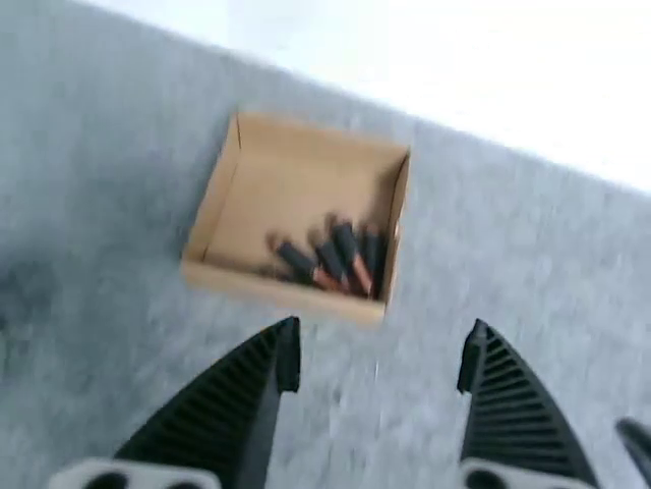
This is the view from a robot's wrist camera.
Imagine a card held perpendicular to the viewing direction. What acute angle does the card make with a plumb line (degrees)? 65
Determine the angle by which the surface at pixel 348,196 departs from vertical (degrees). 90
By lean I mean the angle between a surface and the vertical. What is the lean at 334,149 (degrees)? 2
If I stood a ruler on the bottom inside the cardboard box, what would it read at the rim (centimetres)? 5.1
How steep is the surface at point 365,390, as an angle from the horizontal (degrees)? 0
